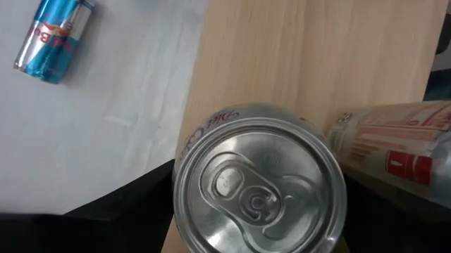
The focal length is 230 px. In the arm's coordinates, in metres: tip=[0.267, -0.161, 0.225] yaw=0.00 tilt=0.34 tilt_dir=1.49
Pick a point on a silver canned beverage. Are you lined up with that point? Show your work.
Silver canned beverage: pixel (260, 185)
Where the gripper would land: (248, 168)
Offset right in the image: about 0.001 m
Offset up in the image: about -0.001 m
Image right, in the arm's axes = (cos(yaw), sin(yaw)) = (cos(0.00), sin(0.00)) = (1.000, 0.000)
Image up, in the arm's axes = (-sin(yaw), cos(yaw)) = (0.000, 1.000)
Move = offset right * image right + offset up * image up = 0.001 * (1.000, 0.000) + (-0.001) * (0.000, 1.000) = (0.001, -0.001) m
Target = tip + move = (0.267, -0.161) + (0.001, -0.001) = (0.268, -0.162) m
Distance to move = sqrt(0.001^2 + (-0.001)^2) = 0.001 m
Lined up (within 0.02 m)? 0.001 < 0.02, so yes
